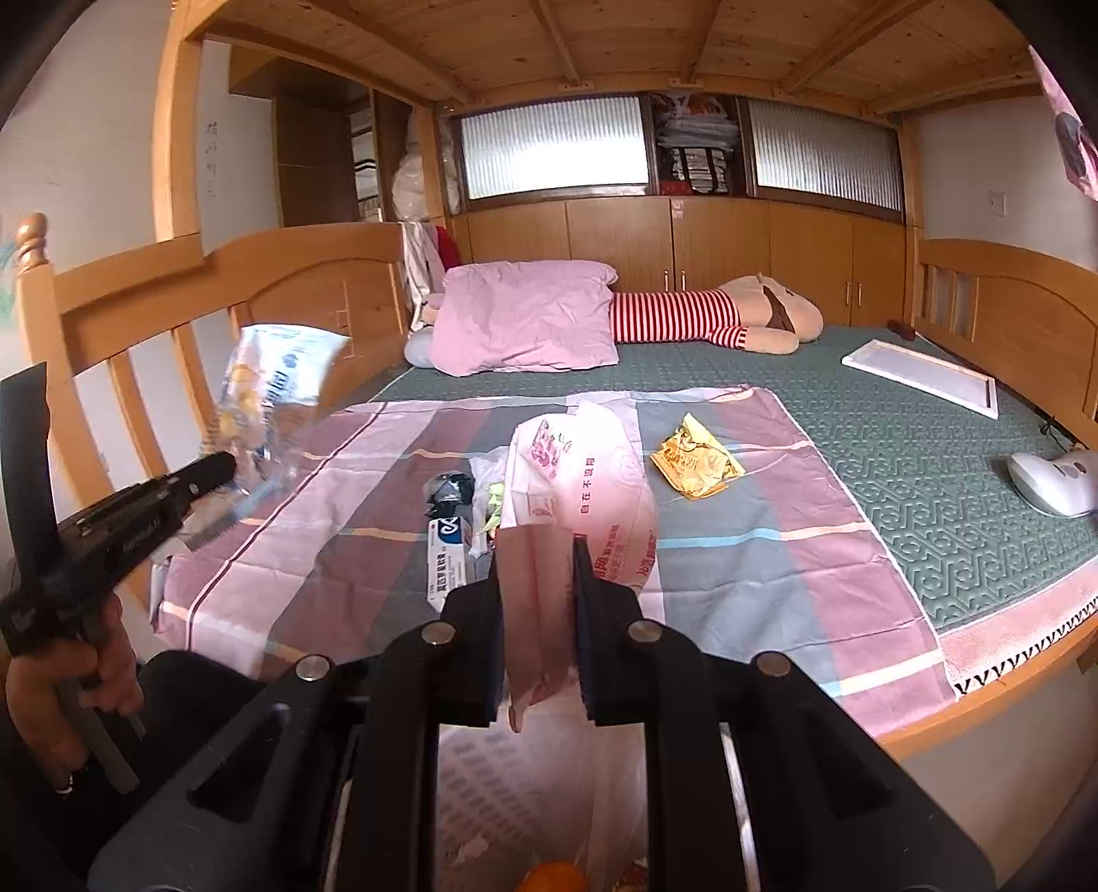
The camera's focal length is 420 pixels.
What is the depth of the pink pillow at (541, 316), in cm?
114.8
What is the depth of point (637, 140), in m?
1.268
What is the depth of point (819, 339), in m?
1.123
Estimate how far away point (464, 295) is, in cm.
112.1
